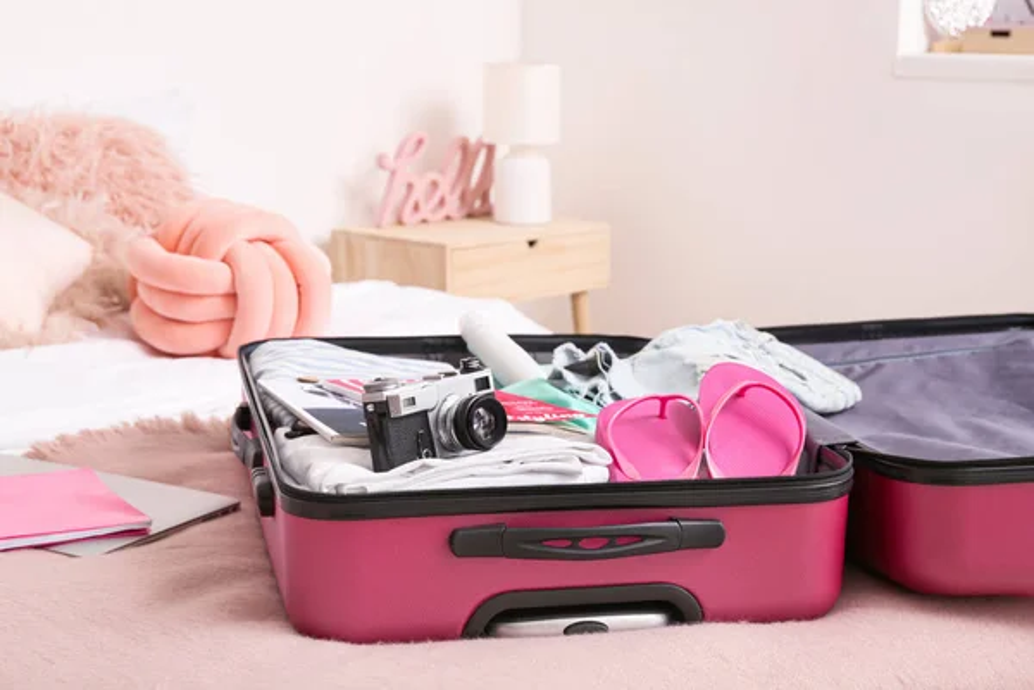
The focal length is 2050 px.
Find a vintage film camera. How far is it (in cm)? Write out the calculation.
Location: (433, 416)
Edge pixels: (367, 428), (502, 404)
Apparent size = √((502 − 367)² + (428 − 404)²) = 137 px
True size ≈ 10.7 cm
Depth = focal length × true size ÷ apparent size = 2050 × 10.7 ÷ 137 = 160.1 cm
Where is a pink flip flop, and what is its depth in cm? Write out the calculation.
Location: (750, 423)
Edge pixels: (714, 366), (781, 475)
Apparent size = √((781 − 714)² + (475 − 366)²) = 128 px
True size ≈ 10.4 cm
Depth = focal length × true size ÷ apparent size = 2050 × 10.4 ÷ 128 = 166.6 cm
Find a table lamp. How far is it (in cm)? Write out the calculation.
Location: (523, 138)
Edge pixels: (521, 62), (523, 223)
Apparent size = √((523 − 521)² + (223 − 62)²) = 161 px
True size ≈ 31.5 cm
Depth = focal length × true size ÷ apparent size = 2050 × 31.5 ÷ 161 = 401.1 cm
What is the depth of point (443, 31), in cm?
429.7
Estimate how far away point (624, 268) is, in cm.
444.7
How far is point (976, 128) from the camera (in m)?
3.604
